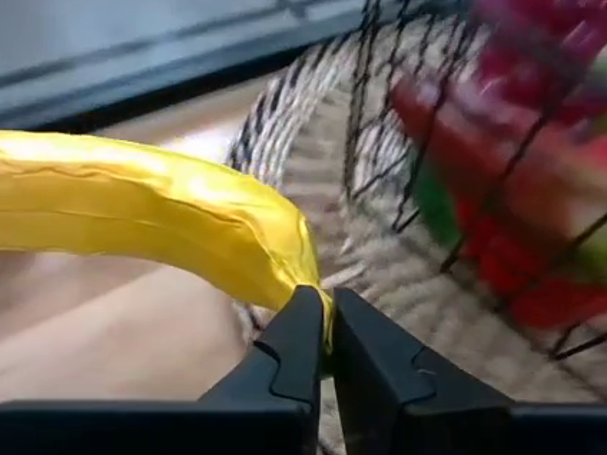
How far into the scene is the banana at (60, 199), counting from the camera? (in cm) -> 12.0 centimeters
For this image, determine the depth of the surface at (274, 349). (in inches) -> 2.9 inches
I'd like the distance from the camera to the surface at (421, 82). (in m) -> 0.214 meters
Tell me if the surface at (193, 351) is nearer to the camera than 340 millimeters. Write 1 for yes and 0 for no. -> 1
